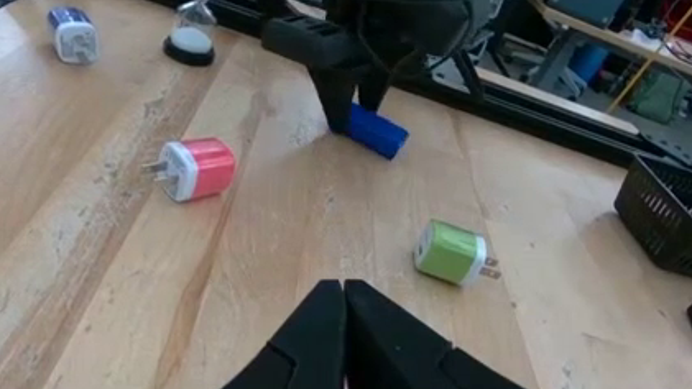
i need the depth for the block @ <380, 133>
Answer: 445 mm
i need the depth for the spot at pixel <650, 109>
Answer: 4655 mm
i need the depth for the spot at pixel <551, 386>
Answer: 301 mm
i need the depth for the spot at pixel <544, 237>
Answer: 441 mm
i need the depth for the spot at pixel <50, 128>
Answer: 311 mm
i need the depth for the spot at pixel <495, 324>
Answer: 328 mm
